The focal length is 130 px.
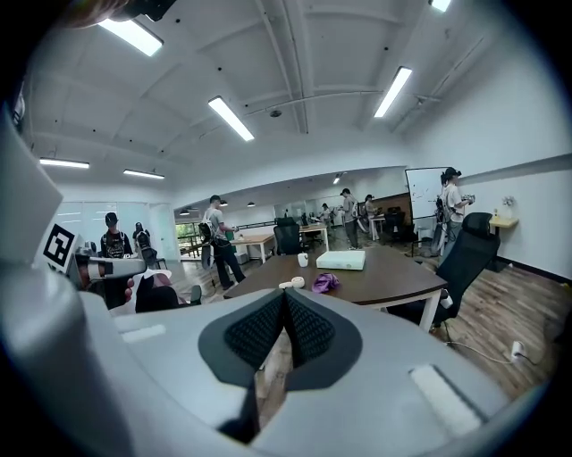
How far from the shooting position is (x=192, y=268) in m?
3.66

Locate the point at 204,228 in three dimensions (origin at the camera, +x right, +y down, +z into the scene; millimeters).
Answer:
(-1402, 118, 2089)

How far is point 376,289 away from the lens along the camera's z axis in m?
0.55

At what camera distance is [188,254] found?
15.261 ft

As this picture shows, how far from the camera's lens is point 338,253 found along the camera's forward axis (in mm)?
1032

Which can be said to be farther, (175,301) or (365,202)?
(365,202)

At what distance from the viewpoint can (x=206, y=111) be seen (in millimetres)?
2185

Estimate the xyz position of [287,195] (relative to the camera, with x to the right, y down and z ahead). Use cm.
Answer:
(3.3, -100.7, 511.0)

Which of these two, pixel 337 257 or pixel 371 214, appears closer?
pixel 337 257

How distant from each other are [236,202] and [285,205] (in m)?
2.07

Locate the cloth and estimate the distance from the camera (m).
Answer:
(324, 282), 0.673 m

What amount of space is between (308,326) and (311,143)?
397.3cm

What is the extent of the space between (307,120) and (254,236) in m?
3.20

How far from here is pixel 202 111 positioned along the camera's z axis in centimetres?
215.2

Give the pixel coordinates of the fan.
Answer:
(292, 284)

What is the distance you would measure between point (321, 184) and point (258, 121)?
10.040 ft

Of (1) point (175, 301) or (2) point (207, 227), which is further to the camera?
(2) point (207, 227)

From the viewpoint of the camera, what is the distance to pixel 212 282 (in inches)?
99.66

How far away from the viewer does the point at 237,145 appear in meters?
3.64
